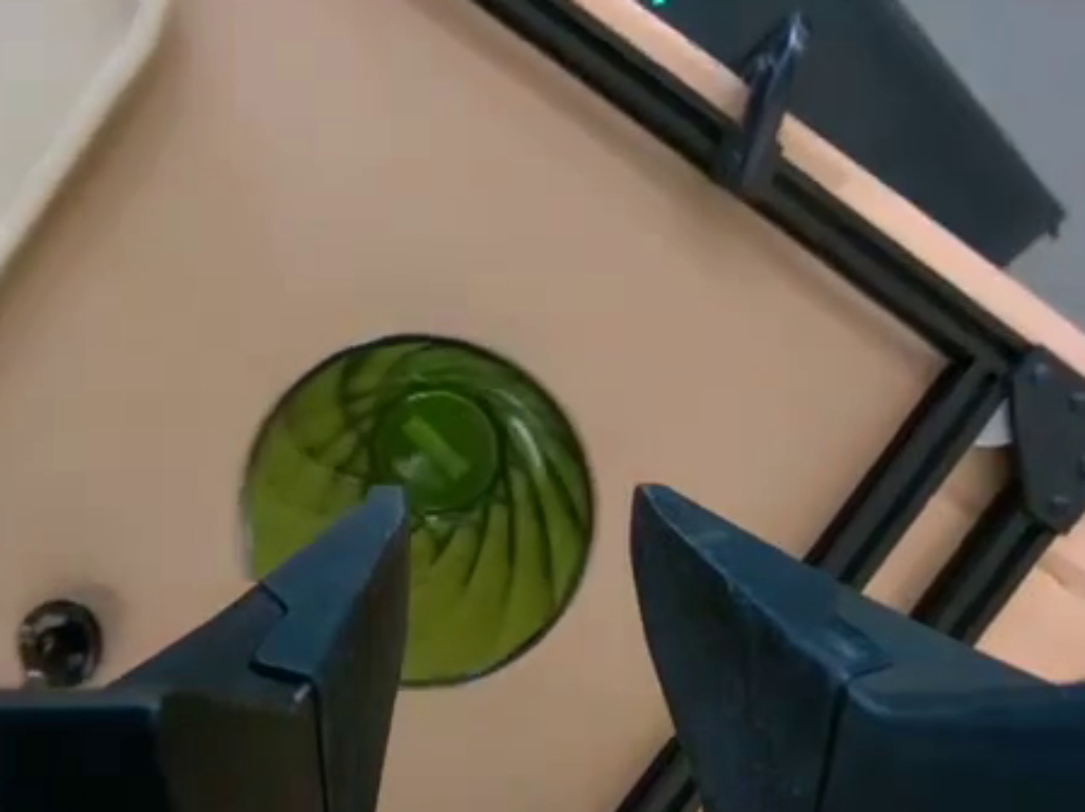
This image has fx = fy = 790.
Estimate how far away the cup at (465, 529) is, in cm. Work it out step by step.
True span ≈ 16.0 cm
Edges: (282, 396), (568, 604)
Apparent span = √((568 − 282)² + (604 − 396)²) = 354 px
Distance from the camera = focal length × true span ÷ apparent span = 790 × 16.0 ÷ 354 = 35.7 cm
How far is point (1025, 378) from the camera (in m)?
0.33
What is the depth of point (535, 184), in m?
0.36
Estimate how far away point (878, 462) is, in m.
0.36
